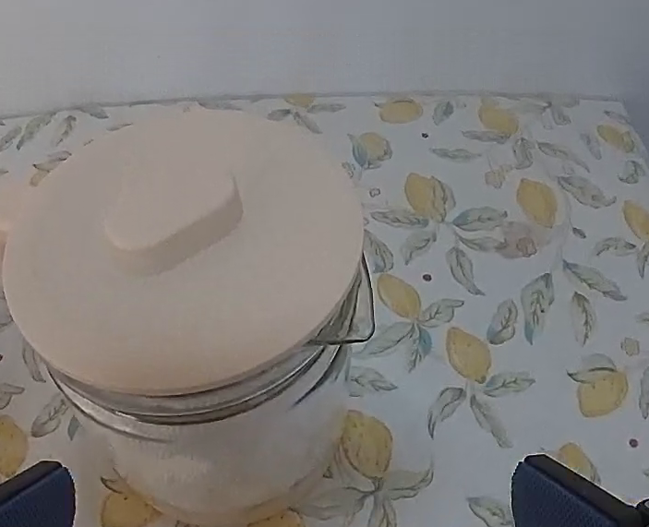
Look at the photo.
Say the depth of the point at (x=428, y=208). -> 0.506 m
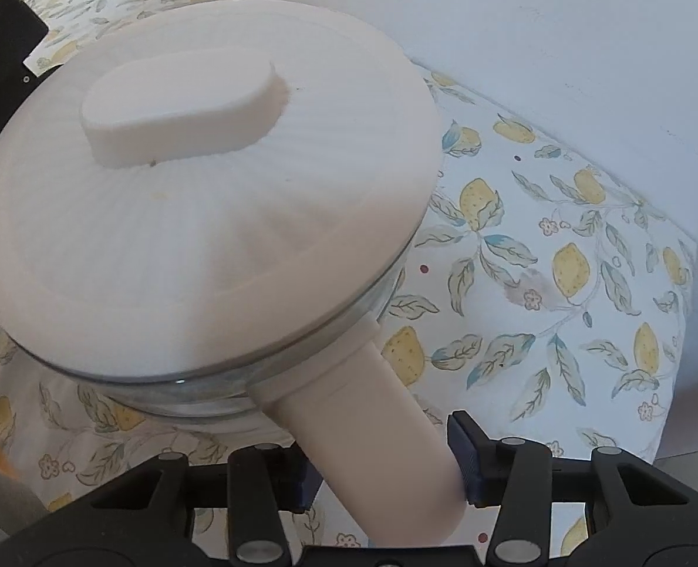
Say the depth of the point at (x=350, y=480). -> 0.105 m
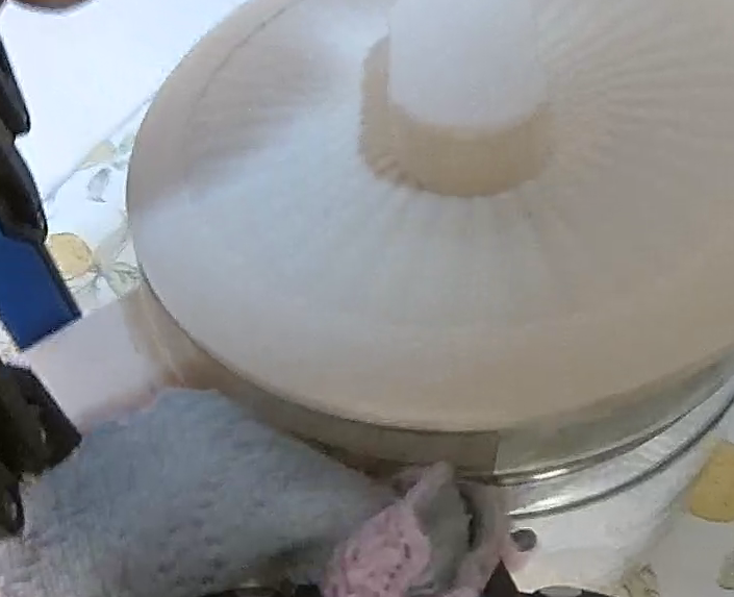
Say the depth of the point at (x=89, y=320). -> 0.164 m
